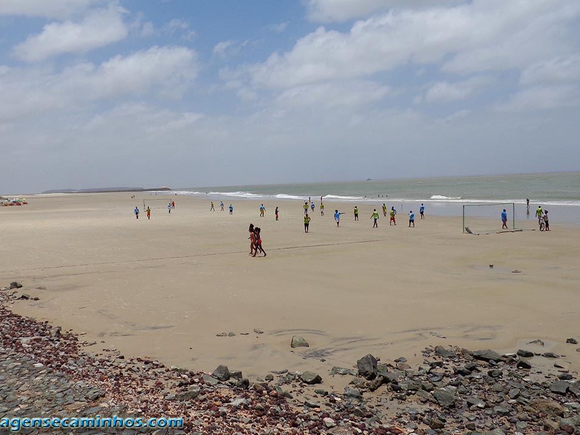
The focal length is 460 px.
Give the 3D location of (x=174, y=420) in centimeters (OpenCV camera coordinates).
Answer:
(-139, 245, 560)

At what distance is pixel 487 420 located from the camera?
18.9 ft

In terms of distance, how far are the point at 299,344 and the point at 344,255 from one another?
36.7 ft

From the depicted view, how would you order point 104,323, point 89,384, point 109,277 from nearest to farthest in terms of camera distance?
point 89,384
point 104,323
point 109,277

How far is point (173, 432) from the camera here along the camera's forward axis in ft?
17.5

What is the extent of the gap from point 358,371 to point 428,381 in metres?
1.07

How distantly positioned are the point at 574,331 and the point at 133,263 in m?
15.5

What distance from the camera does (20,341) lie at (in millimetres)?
8708

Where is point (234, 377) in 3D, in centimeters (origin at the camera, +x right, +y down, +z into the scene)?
(-86, 246, 713)

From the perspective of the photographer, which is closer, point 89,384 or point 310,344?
point 89,384

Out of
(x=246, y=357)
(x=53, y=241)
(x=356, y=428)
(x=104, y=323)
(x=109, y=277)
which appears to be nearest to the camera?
(x=356, y=428)

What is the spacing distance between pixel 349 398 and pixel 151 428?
2.64 meters

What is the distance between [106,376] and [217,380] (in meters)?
1.67

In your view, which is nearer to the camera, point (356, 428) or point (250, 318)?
point (356, 428)

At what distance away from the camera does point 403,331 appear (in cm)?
946

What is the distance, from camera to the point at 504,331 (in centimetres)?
940

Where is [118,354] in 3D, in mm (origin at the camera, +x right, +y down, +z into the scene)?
(-3064, 2445, 8325)

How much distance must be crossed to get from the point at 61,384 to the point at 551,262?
55.7 ft

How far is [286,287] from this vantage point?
13.8 m

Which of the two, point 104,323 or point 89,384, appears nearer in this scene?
point 89,384

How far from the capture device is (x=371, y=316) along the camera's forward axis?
10574mm

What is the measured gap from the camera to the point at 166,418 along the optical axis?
18.5 feet

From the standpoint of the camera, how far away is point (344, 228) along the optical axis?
106 feet
